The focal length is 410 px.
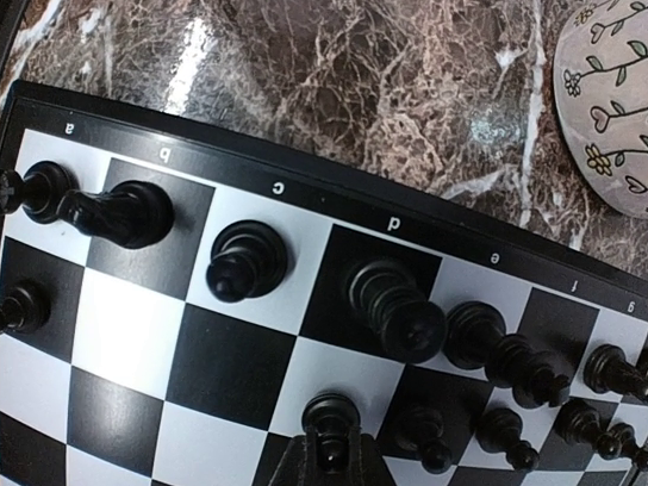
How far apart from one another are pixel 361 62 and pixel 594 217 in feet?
0.332

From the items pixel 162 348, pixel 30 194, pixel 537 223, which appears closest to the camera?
pixel 30 194

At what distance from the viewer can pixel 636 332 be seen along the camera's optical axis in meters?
0.117

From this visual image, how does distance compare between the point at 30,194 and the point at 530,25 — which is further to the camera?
the point at 530,25

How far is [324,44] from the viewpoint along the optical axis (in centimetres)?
11.6

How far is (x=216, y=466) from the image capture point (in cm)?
11.0

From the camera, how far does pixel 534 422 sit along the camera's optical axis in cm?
11.6

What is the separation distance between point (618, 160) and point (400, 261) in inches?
2.89

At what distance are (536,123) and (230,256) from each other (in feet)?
0.367

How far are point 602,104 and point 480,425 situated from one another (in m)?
0.104

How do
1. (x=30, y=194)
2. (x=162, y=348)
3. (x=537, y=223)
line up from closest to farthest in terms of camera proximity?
(x=30, y=194)
(x=162, y=348)
(x=537, y=223)

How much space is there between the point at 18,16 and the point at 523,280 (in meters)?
0.196

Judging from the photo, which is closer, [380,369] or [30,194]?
[30,194]

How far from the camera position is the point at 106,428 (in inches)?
4.18

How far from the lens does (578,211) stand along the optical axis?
0.128 meters

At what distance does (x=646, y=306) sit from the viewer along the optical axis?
0.116 metres

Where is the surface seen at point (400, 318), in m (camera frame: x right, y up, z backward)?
(0.013, -0.013, -0.070)

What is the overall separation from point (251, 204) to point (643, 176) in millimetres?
111

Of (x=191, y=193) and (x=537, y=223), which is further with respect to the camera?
(x=537, y=223)

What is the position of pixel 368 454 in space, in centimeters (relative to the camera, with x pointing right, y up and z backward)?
(0.9, -4.5, -7.9)

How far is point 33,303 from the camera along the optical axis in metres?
0.097

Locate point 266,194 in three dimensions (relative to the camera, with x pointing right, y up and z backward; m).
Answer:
(-0.015, 0.012, -0.103)

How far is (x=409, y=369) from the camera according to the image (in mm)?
110
